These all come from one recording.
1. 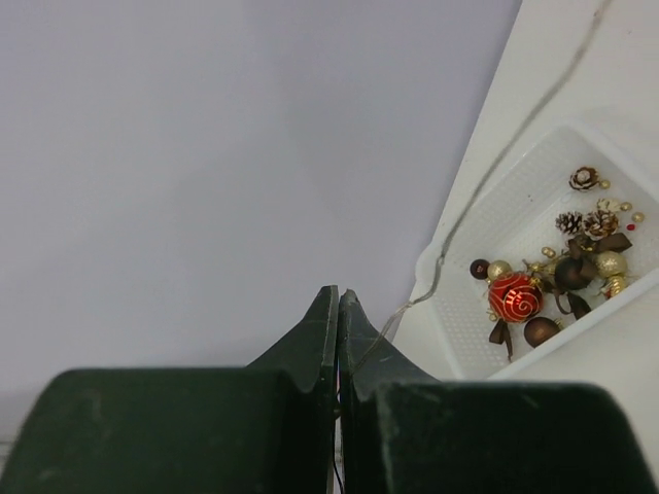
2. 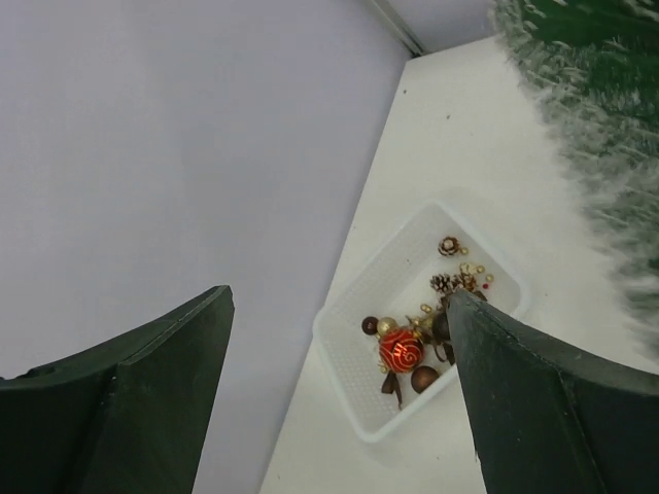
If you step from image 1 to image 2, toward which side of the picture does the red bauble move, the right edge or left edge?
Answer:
Left edge
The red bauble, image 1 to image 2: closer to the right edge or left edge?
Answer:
Left edge
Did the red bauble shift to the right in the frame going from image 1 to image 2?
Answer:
No
